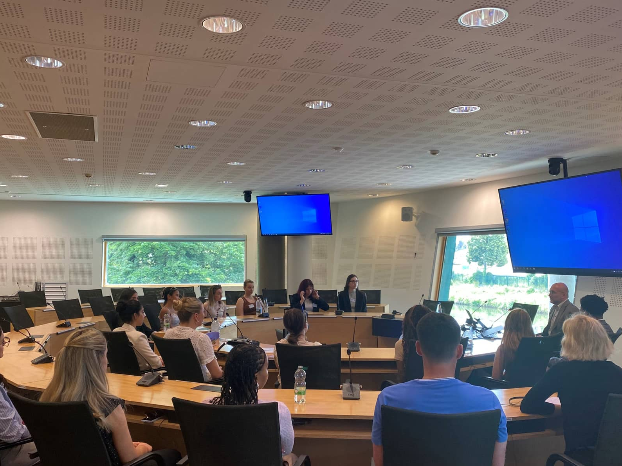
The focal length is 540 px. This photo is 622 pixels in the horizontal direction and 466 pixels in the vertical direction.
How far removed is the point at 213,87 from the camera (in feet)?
14.1

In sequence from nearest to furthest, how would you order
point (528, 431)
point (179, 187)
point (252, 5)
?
point (252, 5) → point (528, 431) → point (179, 187)

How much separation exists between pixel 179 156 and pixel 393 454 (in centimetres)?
586

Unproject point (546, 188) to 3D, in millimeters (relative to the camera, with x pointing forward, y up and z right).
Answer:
(7443, 610, 3227)

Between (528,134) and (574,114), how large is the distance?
90 cm

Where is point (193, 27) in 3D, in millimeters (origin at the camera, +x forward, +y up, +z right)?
(3163, 1217, -693)

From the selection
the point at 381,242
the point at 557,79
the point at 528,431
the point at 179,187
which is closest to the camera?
the point at 528,431

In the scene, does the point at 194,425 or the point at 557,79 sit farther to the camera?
the point at 557,79

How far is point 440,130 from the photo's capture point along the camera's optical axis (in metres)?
5.89

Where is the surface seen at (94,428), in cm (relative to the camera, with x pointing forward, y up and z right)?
(242, -89, -98)

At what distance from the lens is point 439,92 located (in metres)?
4.50

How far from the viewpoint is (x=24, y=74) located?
12.9 feet

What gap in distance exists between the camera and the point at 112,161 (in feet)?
24.7

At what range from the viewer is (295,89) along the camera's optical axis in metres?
4.38

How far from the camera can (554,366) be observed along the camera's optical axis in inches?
128

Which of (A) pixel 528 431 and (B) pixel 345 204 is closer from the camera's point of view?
(A) pixel 528 431

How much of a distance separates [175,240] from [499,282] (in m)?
8.34

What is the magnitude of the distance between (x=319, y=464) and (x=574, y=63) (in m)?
3.27

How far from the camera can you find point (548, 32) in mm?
3262

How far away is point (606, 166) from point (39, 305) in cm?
968

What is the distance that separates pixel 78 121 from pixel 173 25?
8.57 ft

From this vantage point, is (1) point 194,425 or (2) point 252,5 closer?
(1) point 194,425

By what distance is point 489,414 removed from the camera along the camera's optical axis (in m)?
2.07
